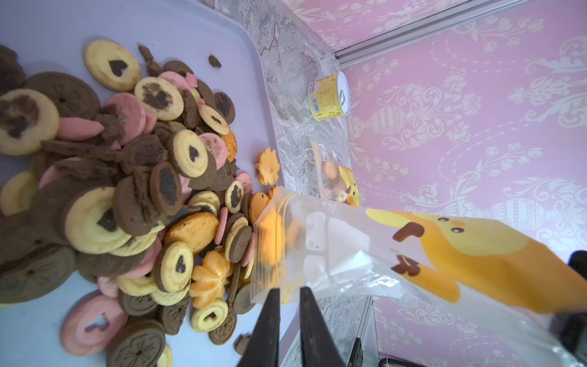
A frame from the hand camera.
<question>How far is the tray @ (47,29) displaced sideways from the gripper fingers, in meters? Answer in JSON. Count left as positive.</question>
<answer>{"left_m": 0.136}</answer>
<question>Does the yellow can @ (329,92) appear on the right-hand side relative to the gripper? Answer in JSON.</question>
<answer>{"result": true}</answer>
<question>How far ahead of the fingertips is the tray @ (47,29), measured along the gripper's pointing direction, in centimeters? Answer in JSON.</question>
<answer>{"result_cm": 7.6}</answer>
